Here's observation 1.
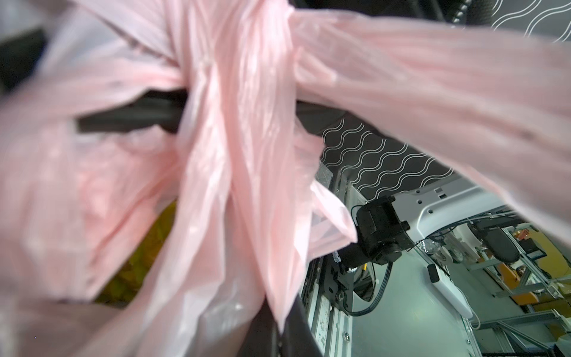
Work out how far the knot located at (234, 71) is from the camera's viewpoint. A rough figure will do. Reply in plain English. That's 5 cm.
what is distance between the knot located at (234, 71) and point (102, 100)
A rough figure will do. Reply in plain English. I get 3 cm.
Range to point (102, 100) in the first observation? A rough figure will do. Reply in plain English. Its depth is about 5 cm.
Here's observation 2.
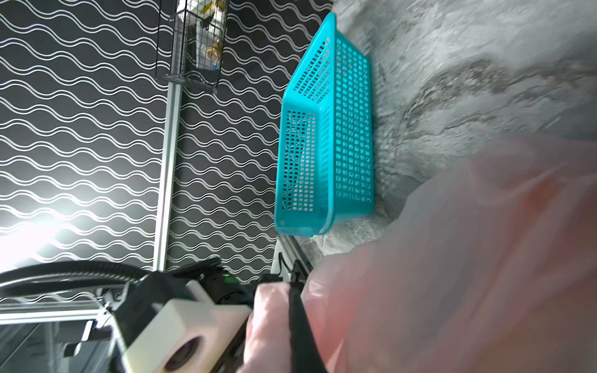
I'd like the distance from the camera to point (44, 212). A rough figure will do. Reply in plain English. Its depth is about 52 cm.
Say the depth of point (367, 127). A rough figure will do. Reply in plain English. About 36 cm from the camera.
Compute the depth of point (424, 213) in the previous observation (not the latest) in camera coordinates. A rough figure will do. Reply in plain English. 29 cm from the camera.
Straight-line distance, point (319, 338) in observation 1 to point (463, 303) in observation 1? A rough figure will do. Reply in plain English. It comes to 62 cm.
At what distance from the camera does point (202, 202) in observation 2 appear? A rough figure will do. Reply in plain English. Roughly 67 cm from the viewpoint.
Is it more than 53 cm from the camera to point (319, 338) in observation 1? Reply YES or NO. NO
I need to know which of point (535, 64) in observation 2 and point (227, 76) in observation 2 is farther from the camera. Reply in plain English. The more distant is point (227, 76) in observation 2.
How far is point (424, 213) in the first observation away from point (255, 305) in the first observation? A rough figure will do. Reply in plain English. I get 31 cm.
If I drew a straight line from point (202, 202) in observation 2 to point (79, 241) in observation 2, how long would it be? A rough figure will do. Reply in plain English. I get 32 cm.
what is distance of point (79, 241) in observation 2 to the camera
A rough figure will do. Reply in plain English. Looks like 56 cm.
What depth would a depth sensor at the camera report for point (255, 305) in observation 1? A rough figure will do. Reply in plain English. About 7 cm.
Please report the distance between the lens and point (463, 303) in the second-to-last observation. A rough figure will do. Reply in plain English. About 61 cm.
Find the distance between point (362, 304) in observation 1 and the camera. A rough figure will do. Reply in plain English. 37 cm.
